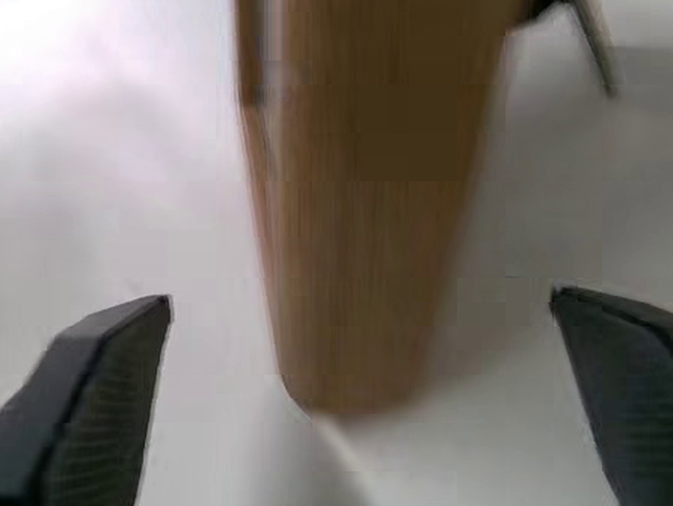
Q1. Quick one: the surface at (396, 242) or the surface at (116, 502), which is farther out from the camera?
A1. the surface at (396, 242)

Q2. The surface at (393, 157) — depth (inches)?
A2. About 3.4 in.

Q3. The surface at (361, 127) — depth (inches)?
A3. Somewhere near 3.3 in.

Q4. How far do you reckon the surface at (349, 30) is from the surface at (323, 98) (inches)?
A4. Roughly 0.4 in in a straight line.

